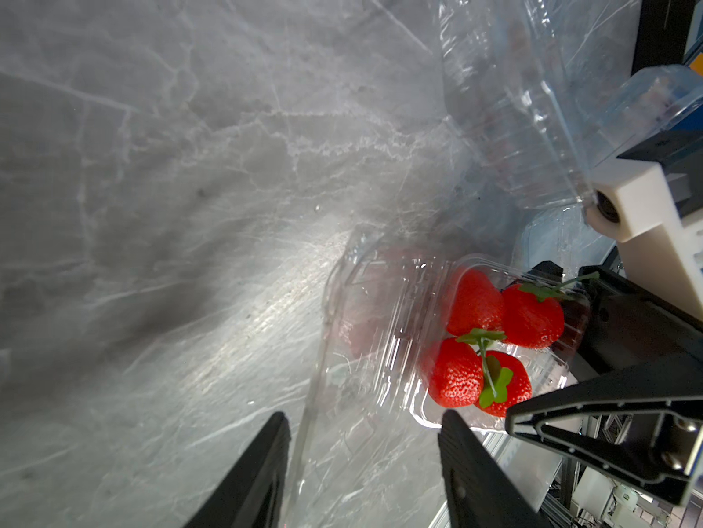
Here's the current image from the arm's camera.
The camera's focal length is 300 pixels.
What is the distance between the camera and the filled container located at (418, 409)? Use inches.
8.5in.

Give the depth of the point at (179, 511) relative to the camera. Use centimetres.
Estimated at 12.8cm.

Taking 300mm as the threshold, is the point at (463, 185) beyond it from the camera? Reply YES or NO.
NO.

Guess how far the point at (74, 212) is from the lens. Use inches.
The camera is 3.3in from the point at (74, 212).

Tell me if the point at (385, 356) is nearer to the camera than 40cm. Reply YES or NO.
YES.

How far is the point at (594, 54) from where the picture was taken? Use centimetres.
Depth: 21.8cm.

